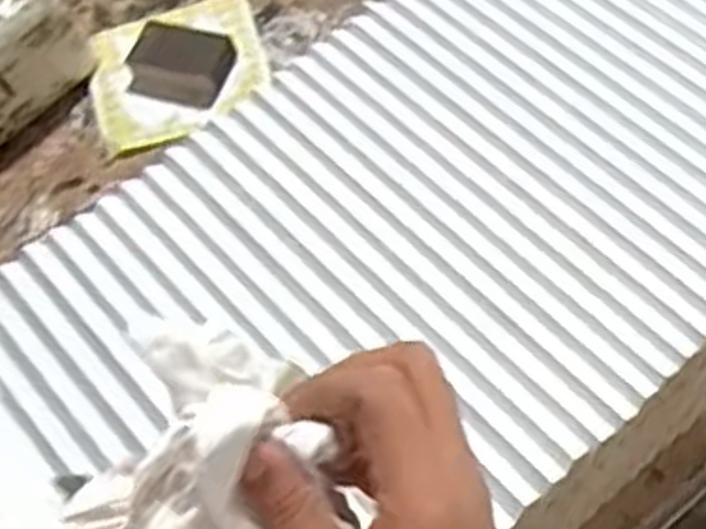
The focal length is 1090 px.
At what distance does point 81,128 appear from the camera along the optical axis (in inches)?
29.58

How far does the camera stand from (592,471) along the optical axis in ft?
1.776

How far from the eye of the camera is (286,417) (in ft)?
1.158

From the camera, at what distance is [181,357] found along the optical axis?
0.390m

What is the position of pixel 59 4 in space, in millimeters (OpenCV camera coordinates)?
(-185, -165, 694)

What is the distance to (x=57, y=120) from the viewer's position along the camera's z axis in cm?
75.2

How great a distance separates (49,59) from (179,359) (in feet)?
1.285

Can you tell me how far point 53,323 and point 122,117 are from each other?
0.175m

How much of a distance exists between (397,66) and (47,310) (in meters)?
0.244

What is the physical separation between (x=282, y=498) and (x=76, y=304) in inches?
12.72

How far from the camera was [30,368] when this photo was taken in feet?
2.119

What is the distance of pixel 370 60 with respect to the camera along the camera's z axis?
65.2 centimetres

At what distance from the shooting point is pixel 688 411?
60.5 cm

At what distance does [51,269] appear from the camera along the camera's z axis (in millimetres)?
623

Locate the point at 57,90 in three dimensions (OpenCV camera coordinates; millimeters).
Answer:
(-197, -117, 742)

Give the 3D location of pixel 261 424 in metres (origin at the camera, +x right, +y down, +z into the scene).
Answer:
(-0.027, 0.048, 0.346)
